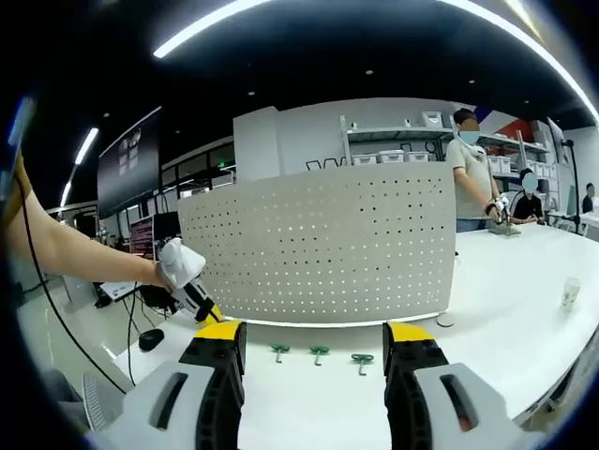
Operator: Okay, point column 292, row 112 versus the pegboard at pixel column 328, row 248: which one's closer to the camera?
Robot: the pegboard at pixel column 328, row 248
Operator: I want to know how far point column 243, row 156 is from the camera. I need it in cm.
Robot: 289.1 centimetres
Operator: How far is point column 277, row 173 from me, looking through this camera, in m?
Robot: 2.792 metres
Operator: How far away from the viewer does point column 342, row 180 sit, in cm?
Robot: 38.4 centimetres
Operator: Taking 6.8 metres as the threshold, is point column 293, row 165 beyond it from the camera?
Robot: nope
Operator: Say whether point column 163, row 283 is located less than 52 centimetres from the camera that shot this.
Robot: yep
